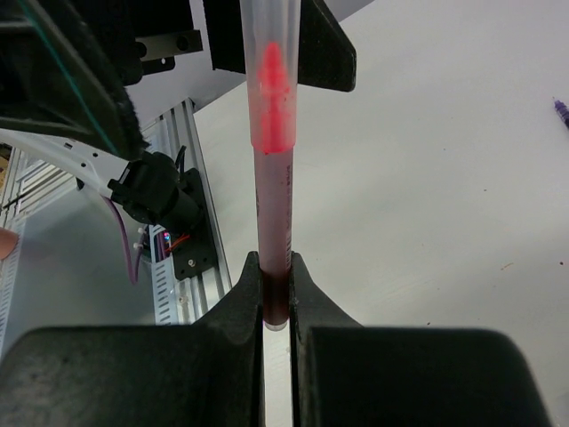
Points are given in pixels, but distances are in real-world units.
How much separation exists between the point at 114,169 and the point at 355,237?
1.029 ft

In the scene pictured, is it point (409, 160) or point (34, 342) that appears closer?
point (34, 342)

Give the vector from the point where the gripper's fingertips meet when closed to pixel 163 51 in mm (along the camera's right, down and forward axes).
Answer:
(-50, -91, 0)

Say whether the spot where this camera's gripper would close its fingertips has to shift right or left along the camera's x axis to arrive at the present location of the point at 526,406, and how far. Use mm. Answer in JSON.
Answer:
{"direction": "right", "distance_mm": 23}

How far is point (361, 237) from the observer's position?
431mm

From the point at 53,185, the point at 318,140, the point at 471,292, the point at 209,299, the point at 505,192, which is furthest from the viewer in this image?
the point at 53,185

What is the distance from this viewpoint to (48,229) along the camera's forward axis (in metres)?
0.74

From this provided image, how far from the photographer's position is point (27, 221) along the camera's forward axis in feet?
2.60

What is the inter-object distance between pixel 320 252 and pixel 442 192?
164mm

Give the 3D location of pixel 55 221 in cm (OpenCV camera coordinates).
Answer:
(-48.9, 1.4, 74.1)

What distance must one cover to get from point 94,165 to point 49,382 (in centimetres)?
44.9

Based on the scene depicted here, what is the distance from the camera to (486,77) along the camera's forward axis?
1.507ft

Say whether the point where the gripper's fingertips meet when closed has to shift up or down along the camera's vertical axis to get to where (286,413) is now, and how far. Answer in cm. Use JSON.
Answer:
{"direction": "down", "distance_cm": 19.4}

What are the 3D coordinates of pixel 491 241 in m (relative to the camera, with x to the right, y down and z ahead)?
(0.221, 0.029, 0.366)

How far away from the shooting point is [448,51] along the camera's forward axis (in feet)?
1.66

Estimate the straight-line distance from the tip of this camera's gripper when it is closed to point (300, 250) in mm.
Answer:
313

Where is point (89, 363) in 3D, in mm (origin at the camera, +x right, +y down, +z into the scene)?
(-18, 14, 33)

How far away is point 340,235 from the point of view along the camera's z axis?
0.44 metres

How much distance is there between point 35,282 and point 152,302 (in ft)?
1.05

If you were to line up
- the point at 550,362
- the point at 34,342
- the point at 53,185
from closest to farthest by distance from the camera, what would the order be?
1. the point at 34,342
2. the point at 550,362
3. the point at 53,185

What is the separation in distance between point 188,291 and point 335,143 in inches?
11.99

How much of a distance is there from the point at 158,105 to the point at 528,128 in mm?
665

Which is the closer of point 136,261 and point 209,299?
point 209,299

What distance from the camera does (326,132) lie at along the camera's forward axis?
1.749 feet

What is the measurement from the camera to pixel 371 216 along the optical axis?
438 millimetres

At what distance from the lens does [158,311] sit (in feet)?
1.67

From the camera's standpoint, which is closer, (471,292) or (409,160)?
(471,292)
